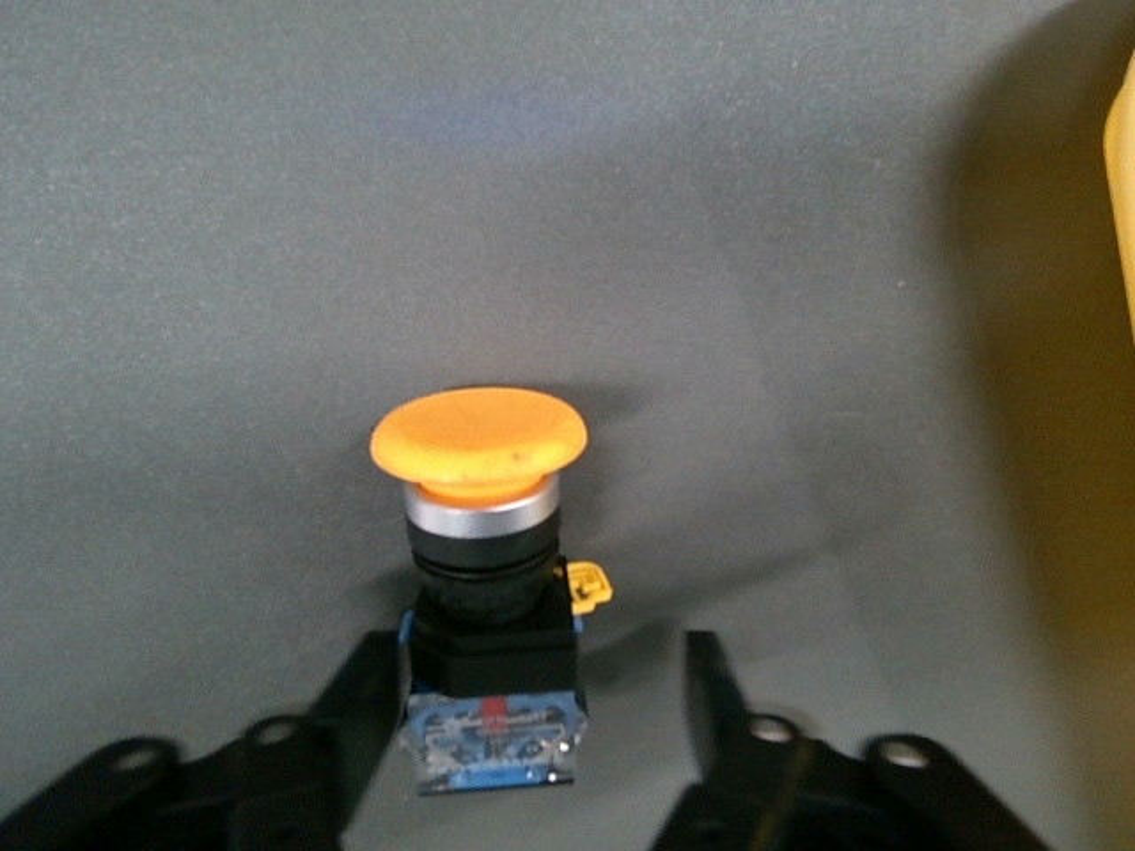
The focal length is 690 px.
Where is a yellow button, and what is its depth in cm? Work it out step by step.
Position in the image: (479, 444)
Endpoints: (371, 445), (584, 445)
Size in pixels = 584 - 371 = 213 px
Physical size ≈ 3.9 cm
Depth = focal length * physical size / size in pixels = 690 * 3.9 / 213 = 12.6 cm
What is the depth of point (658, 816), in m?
0.18
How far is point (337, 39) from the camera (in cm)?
12.2
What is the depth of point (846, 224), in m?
0.14
